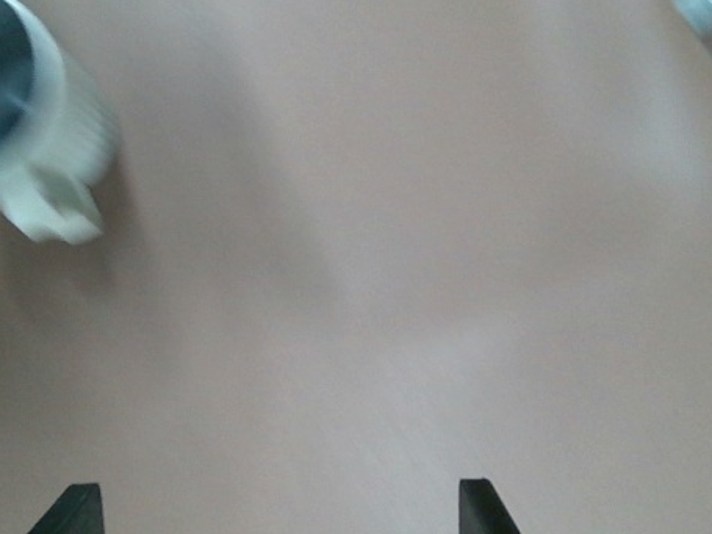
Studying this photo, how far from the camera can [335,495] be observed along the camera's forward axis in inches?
13.65

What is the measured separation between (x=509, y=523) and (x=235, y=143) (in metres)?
0.261

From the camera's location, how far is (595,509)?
0.363 m

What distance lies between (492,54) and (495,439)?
0.728 ft

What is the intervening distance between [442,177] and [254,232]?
0.111 m

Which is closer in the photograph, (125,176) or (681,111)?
(125,176)

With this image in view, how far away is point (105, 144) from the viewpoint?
32.4 cm

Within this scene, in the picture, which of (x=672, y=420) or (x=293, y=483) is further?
(x=672, y=420)

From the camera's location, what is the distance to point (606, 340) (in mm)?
362

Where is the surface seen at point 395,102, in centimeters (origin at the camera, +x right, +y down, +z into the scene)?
(2.2, -9.3, 34.4)

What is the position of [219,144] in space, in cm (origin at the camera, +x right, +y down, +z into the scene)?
(-7.6, -6.8, 33.3)

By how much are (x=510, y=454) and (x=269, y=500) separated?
142 mm

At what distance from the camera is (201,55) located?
0.331 metres

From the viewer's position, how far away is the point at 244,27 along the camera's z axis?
0.333 metres

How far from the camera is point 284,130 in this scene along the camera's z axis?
1.106ft

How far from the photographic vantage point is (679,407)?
0.368 metres

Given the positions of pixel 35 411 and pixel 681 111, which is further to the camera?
pixel 681 111

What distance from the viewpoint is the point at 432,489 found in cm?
35.3

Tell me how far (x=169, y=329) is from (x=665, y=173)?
0.301 m

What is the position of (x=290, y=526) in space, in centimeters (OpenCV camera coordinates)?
(-3.8, 14.9, 34.4)

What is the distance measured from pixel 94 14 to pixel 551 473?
14.50 inches
